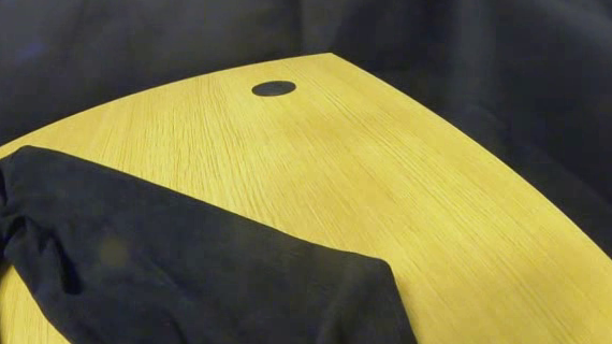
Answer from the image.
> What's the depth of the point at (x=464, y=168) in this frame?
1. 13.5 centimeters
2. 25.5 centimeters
2. 25.5 centimeters
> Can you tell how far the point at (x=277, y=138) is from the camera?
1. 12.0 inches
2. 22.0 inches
1. 12.0 inches
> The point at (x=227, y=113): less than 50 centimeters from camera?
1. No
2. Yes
2. Yes
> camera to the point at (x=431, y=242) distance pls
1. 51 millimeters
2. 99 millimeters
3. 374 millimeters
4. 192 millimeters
4. 192 millimeters
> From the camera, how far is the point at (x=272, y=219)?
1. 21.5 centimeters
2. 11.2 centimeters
1. 21.5 centimeters
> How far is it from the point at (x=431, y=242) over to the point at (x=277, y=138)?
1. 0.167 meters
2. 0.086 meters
1. 0.167 meters
